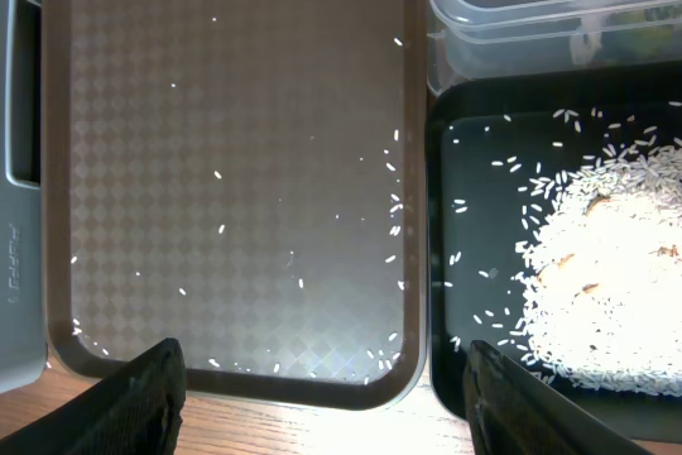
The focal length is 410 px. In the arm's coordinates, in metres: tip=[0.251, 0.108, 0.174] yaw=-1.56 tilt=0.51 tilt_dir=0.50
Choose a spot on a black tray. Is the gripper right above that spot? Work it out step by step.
Black tray: at (633, 90)
Going straight down, the gripper lands at: (391, 285)
Offset right in the picture: about 0.134 m
Offset up in the picture: about 0.115 m
Picture right, in the arm's axes = (cos(yaw), sin(yaw)) = (cos(-1.56), sin(-1.56)) = (0.011, -1.000)
Picture up, in the arm's axes = (-sin(yaw), cos(yaw)) = (1.000, 0.011)
Move = offset right * picture right + offset up * picture up = 0.134 * (0.011, -1.000) + 0.115 * (1.000, 0.011) = (0.116, -0.133) m
New position = tip + move = (0.251, 0.108) + (0.116, -0.133) = (0.367, -0.025) m
Length of the move = sqrt(0.116^2 + (-0.133)^2) = 0.176 m
Lined up (within 0.02 m)? 0.176 >= 0.02, so no
